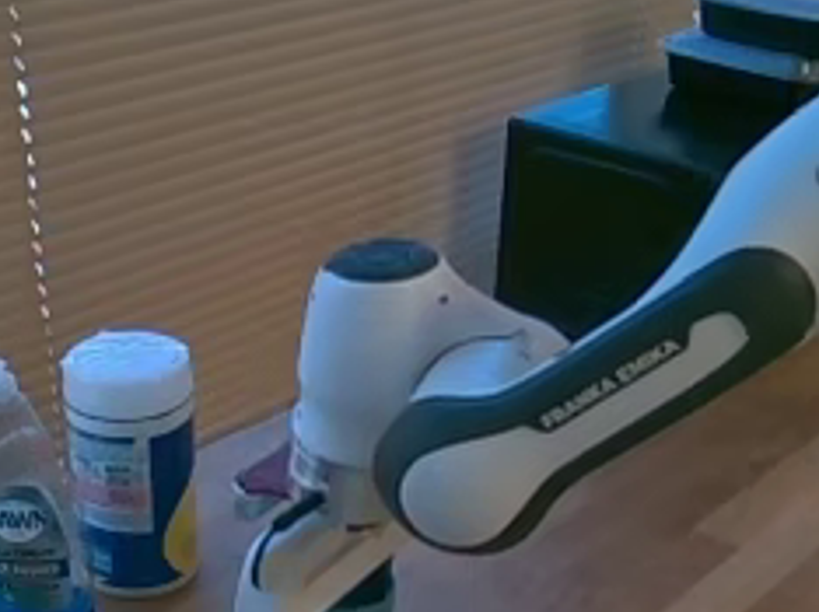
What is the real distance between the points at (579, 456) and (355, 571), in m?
0.261
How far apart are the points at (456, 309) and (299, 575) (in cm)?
20.0
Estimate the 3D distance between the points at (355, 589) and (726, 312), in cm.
42.3
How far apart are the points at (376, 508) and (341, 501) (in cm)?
2.4
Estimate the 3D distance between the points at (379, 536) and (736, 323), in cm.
34.5
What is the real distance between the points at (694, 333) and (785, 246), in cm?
6.0
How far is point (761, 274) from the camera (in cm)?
69.5
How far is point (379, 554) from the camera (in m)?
1.008
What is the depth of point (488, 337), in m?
0.848
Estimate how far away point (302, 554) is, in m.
0.909
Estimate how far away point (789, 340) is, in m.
0.707
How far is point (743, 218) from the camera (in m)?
0.711
